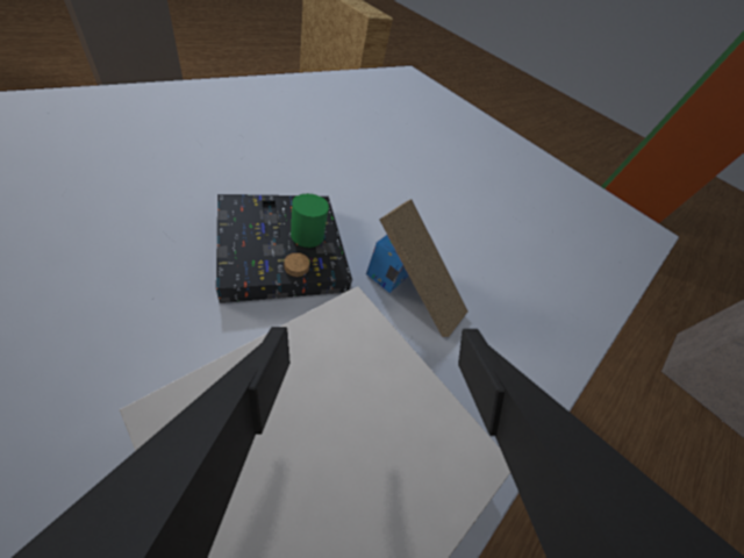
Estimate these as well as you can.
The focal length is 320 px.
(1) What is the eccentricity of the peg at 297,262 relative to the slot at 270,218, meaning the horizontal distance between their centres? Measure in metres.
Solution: 0.083
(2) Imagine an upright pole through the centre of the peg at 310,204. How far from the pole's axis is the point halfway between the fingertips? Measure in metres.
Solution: 0.233
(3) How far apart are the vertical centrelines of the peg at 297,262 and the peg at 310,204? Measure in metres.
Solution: 0.053
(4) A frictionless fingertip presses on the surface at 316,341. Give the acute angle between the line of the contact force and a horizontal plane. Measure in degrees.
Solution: 90
